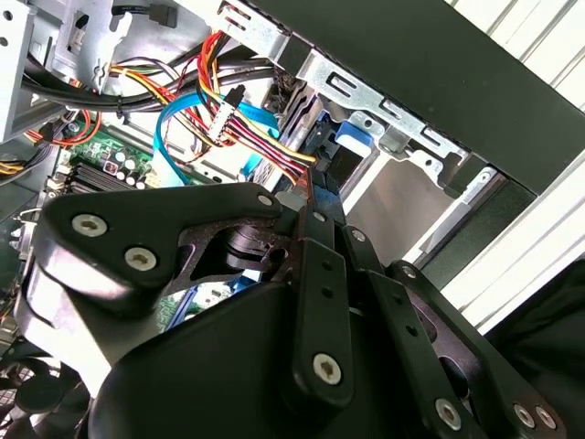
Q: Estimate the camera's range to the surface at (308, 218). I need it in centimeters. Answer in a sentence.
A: The camera sees the surface at (308, 218) at a depth of 12 cm.
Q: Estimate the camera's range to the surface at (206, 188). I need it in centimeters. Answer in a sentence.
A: The camera sees the surface at (206, 188) at a depth of 10 cm.
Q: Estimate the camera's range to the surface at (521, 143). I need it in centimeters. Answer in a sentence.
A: The camera sees the surface at (521, 143) at a depth of 15 cm.
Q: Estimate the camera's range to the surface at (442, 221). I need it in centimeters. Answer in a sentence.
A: The camera sees the surface at (442, 221) at a depth of 18 cm.
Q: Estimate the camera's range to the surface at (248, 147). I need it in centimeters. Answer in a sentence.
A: The camera sees the surface at (248, 147) at a depth of 17 cm.
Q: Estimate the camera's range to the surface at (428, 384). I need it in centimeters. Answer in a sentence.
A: The camera sees the surface at (428, 384) at a depth of 7 cm.
